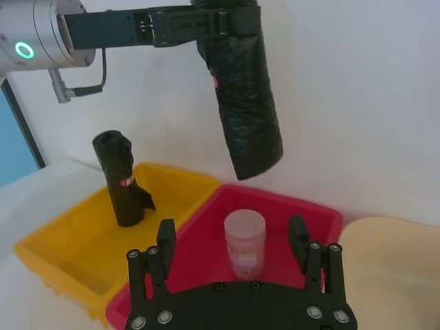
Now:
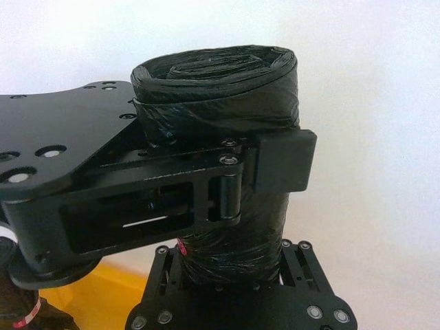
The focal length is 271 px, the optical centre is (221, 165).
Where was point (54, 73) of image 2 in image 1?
hidden
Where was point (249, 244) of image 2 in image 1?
[238, 61]
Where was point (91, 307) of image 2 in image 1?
[161, 197]
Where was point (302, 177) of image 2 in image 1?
[254, 20]
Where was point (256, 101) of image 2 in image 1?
out of view
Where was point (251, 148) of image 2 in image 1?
[233, 7]
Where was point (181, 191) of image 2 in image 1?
[206, 20]
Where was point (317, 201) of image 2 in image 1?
[307, 92]
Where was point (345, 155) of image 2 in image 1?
[320, 54]
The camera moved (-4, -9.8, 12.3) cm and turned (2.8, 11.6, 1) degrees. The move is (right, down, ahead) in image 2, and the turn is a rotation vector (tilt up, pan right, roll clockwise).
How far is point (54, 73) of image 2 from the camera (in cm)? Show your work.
In image 1: hidden, so can't triangulate
Estimated depth ~ 24.5 cm
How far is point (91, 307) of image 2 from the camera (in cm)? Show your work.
In image 1: (161, 197)
Lens distortion: small
With the camera's turn undone = (161, 197) rotated by (-2.8, -11.6, -1) degrees = (100, 215)
Shift in y = 215 - 307 = -92 px
Pixels from centre = 215 - 165 = 50 px
Depth = (focal length * move down - pixels from centre * move ahead) / shift = (271 * (-9.8) - 50 * 12.3) / (-92) = (-2655.8 - 615) / (-92) = -3270.8 / (-92) = 35.6 cm
